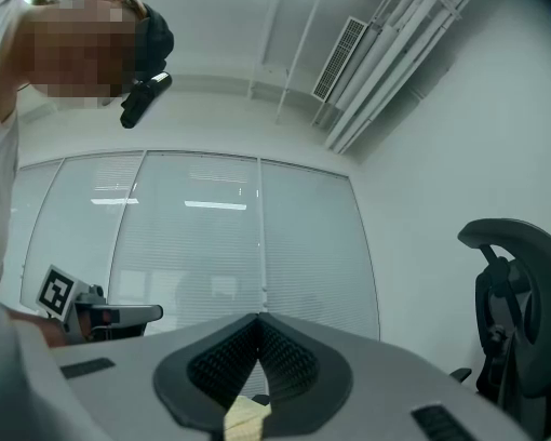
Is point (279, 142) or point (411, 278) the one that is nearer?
point (411, 278)

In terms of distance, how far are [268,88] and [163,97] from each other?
1.46 meters

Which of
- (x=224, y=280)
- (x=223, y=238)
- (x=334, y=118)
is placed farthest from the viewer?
(x=334, y=118)

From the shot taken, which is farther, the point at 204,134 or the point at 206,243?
the point at 204,134

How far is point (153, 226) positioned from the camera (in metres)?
1.03

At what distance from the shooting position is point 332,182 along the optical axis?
1.80 metres

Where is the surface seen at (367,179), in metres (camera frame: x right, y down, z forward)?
(1.165, -0.526, 1.931)

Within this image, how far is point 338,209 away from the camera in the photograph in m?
1.65

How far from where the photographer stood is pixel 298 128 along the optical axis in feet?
6.80

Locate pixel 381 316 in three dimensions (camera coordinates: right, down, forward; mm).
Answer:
(1041, 885, 1269)

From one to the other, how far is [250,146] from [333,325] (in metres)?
1.84

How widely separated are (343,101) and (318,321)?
2135mm

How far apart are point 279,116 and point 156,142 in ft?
5.13

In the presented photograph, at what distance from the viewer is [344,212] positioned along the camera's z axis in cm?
165.0

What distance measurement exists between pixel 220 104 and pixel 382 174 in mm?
2184

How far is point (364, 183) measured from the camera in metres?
1.98

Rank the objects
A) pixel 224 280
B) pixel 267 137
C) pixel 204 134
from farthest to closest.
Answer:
pixel 267 137 → pixel 204 134 → pixel 224 280

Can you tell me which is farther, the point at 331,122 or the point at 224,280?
the point at 331,122

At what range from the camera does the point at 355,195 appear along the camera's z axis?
1.82 meters

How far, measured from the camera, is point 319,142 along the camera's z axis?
206.1cm

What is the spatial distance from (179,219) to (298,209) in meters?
1.00

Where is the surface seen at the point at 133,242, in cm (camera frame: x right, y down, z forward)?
(-102.5, 13.9, 93.0)

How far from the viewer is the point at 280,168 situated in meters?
1.65
